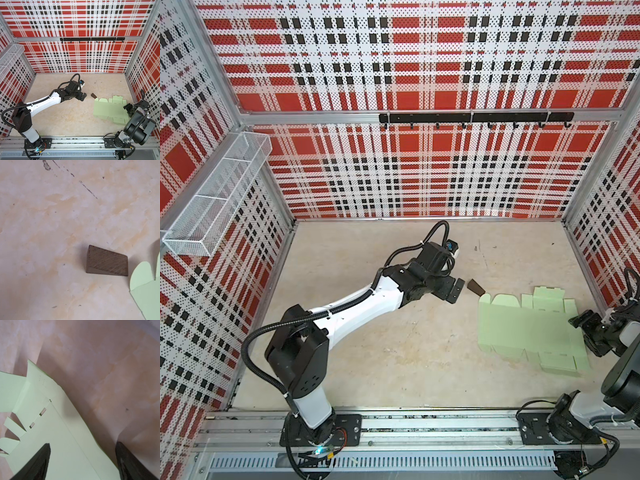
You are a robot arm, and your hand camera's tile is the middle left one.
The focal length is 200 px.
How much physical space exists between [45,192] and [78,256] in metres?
0.114

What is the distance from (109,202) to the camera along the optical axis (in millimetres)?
337

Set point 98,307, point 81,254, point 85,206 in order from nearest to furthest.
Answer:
point 98,307 → point 81,254 → point 85,206

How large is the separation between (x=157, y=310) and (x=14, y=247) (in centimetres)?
21.5

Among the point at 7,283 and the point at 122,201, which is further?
the point at 122,201

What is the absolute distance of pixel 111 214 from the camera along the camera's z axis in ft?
1.077

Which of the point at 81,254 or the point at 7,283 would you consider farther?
the point at 81,254

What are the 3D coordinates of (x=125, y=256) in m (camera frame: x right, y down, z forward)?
(0.065, 0.024, 0.295)

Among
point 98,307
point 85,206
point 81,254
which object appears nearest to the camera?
point 98,307

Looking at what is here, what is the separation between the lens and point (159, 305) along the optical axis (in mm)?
272

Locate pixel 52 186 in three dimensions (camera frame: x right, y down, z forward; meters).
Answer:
(-0.044, -0.077, 0.342)

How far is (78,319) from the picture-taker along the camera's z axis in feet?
0.836

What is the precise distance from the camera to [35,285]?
27.0 centimetres

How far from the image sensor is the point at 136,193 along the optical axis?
1.144 ft

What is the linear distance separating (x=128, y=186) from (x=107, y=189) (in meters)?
0.037

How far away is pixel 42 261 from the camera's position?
0.936 ft

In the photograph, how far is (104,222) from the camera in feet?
1.053

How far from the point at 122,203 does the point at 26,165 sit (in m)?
0.169

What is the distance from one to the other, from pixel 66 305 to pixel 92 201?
0.160 m

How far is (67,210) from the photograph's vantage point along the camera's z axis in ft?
1.065

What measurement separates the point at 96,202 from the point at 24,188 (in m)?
0.117

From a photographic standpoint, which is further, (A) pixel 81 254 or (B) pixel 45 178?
(B) pixel 45 178

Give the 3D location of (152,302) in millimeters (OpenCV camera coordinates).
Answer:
(99, 81, 273)
